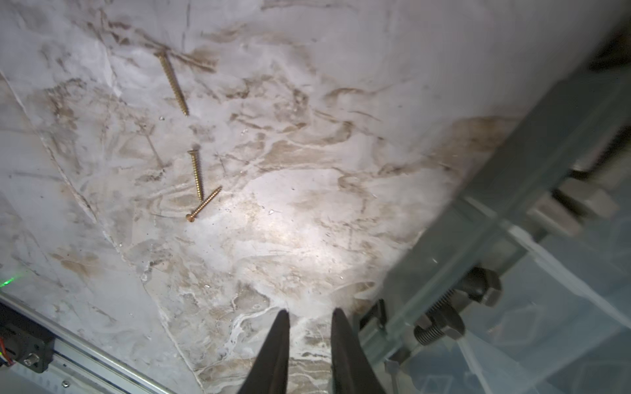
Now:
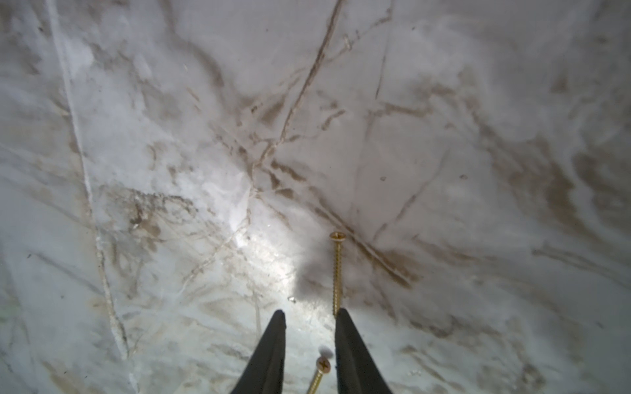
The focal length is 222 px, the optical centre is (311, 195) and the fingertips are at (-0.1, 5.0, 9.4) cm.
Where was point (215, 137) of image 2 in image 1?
[71, 23]
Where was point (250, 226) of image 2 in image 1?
[118, 77]
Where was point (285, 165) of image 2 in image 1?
[116, 22]
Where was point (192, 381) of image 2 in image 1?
[137, 214]
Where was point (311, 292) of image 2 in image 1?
[168, 106]
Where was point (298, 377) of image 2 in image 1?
[189, 173]
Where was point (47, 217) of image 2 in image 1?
[7, 140]
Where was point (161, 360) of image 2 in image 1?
[114, 210]
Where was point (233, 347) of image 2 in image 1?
[147, 174]
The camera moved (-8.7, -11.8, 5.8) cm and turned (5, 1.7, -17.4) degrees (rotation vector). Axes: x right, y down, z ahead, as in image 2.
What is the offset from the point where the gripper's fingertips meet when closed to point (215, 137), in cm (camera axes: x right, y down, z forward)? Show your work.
In image 1: (71, 23)
Lens distortion: small
With the camera's turn undone = (71, 23) rotated by (-5, -1.7, 17.4) degrees = (132, -12)
Disparity in y = -12 − 137 = -149 px
Pixels from centre = -12 − 195 = -207 px
Depth = (focal length × move down − pixels from centre × move ahead) ÷ disparity = (222 × (-11.8) − (-207) × 5.8) ÷ (-149) = (-2619.6 − (-1200.6)) ÷ (-149) = -1419 ÷ (-149) = 9.5 cm
Right of the camera ≈ -4.1 cm
Down from the camera ≈ -2.3 cm
Offset = (right, down, depth) − fingertips = (-4.1, -2.3, 9.5) − (-0.1, 5.0, 9.4) = (-4.0, -7.3, 0.1) cm
Would the fingertips close on that exact spot? no
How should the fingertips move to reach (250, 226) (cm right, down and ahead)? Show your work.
In image 1: (118, 77)
Lens distortion: small
With the camera's turn undone = (118, 77) rotated by (-5, -1.7, 17.4) degrees = (157, 47)
Disparity in y = 47 − 226 = -179 px
Pixels from centre = 47 − 195 = -148 px
Depth = (focal length × move down − pixels from centre × move ahead) ÷ disparity = (222 × (-11.8) − (-148) × 5.8) ÷ (-179) = (-2619.6 − (-858.4)) ÷ (-179) = -1761.2 ÷ (-179) = 9.8 cm
Right of the camera = (x − centre x) × depth ÷ focal length = (250 − 311) × 9.8 ÷ 222 = -2.7 cm
Down from the camera = (y − centre y) × depth ÷ focal length = (226 − 195) × 9.8 ÷ 222 = 1.4 cm
Offset = (right, down, depth) − fingertips = (-2.7, 1.4, 9.8) − (-0.1, 5.0, 9.4) = (-2.6, -3.6, 0.4) cm
Would the fingertips close on that exact spot? no
